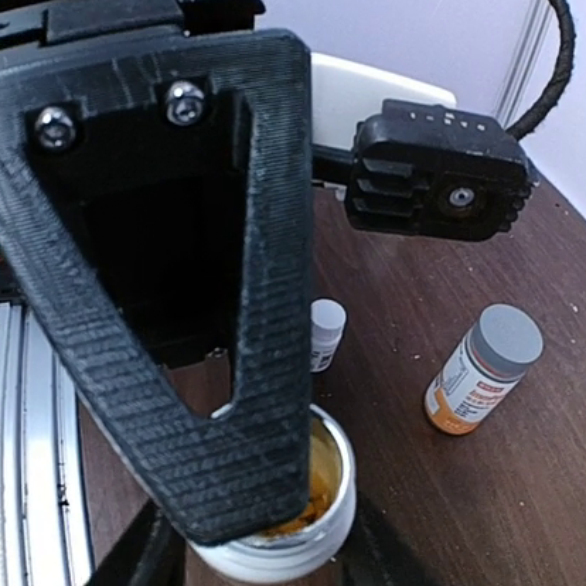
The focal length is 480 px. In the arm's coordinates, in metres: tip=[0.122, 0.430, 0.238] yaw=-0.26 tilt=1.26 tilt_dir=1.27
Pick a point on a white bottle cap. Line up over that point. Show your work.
White bottle cap: pixel (327, 316)
Going straight down, the gripper lands at: (259, 514)
Gap right in the picture ≈ 0.071 m
Gap up in the picture ≈ 0.201 m
Picture right, in the arm's axes = (cos(yaw), sin(yaw)) = (cos(-0.26), sin(-0.26)) = (0.966, -0.257)
Picture up, in the arm's axes = (-sin(yaw), cos(yaw)) = (0.257, 0.966)
Move = gap right · picture right + gap up · picture up = 0.071 · (0.966, -0.257) + 0.201 · (0.257, 0.966) = (0.120, 0.176) m
Goal = tip + move = (0.122, 0.430) + (0.120, 0.176) = (0.242, 0.606) m
Distance to move = √(0.120² + 0.176²) = 0.213 m
Lined up already (within 0.02 m)? 0.213 ≥ 0.02, so no
